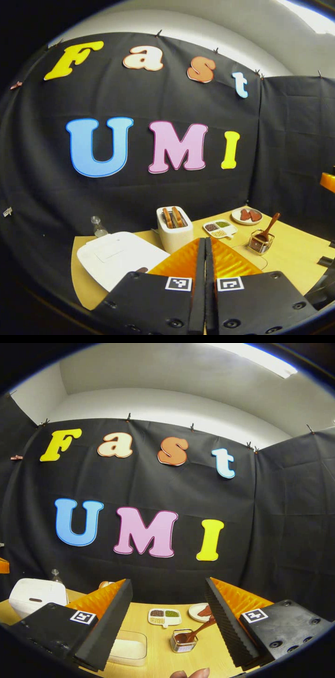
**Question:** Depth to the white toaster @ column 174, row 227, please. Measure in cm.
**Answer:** 57.4 centimeters.

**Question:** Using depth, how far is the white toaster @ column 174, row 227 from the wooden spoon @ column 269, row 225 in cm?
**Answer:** 40.2 centimeters.

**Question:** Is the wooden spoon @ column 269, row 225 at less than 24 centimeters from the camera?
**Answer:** No.

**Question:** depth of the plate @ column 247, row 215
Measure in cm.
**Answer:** 79.1 centimeters.

